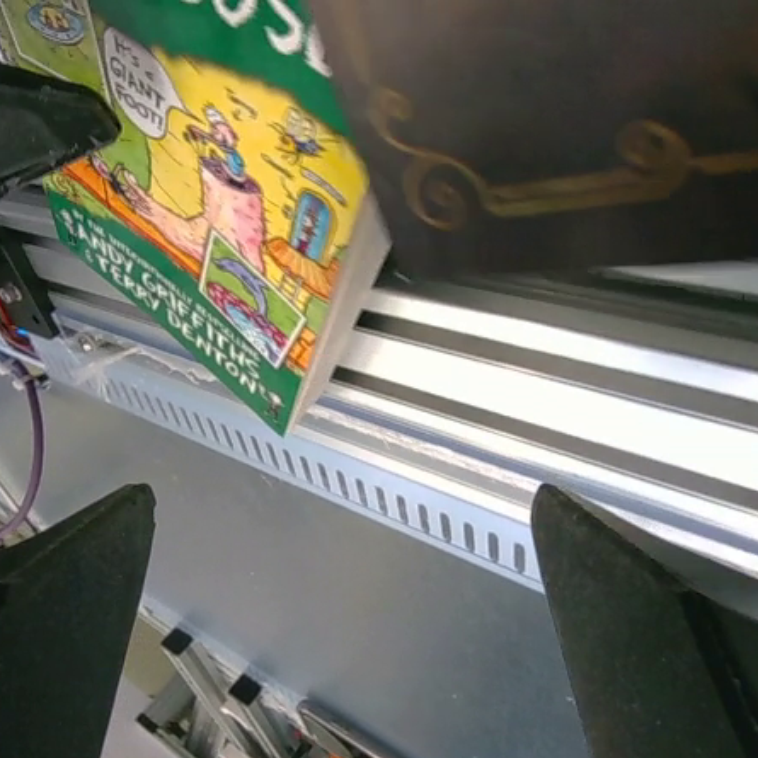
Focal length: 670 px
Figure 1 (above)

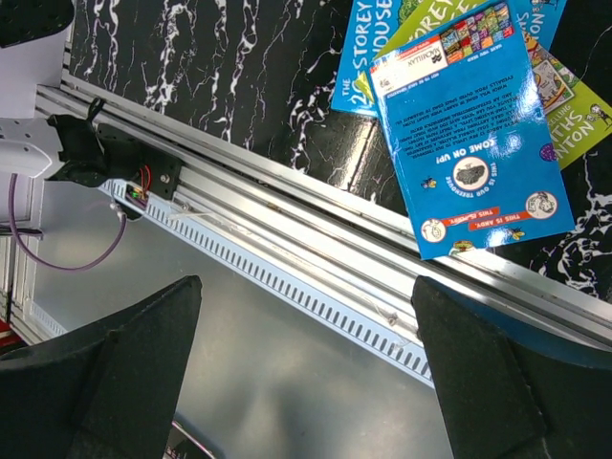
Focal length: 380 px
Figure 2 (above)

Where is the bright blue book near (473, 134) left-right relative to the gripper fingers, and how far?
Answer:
Looks like 145 mm right.
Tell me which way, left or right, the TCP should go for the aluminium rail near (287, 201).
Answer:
I'm going with left.
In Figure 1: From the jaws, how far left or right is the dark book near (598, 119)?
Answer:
25 mm right to line up with the dark book near (598, 119).
